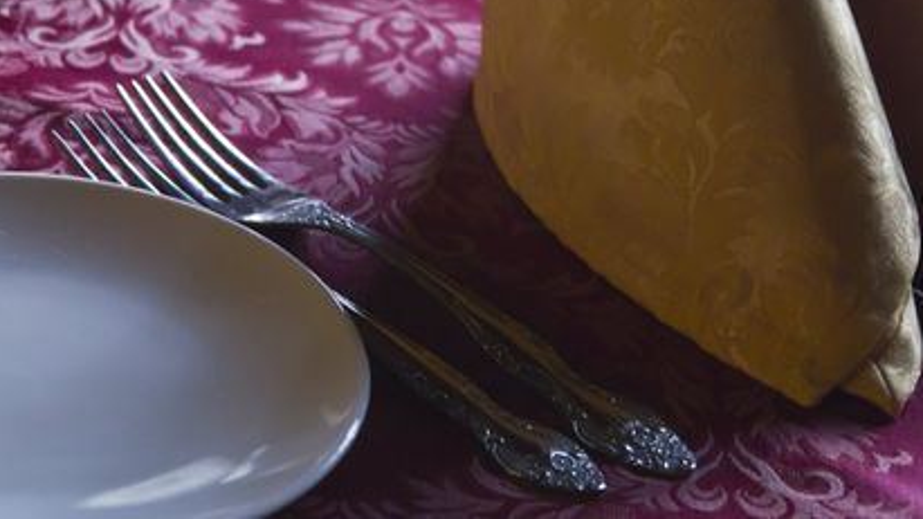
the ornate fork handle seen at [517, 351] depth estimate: 69 cm
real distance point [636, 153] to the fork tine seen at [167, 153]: 13 cm
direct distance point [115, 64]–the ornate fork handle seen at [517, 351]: 20 cm
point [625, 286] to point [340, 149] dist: 11 cm
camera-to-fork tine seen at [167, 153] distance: 77 cm
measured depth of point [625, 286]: 73 cm
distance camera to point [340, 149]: 80 cm
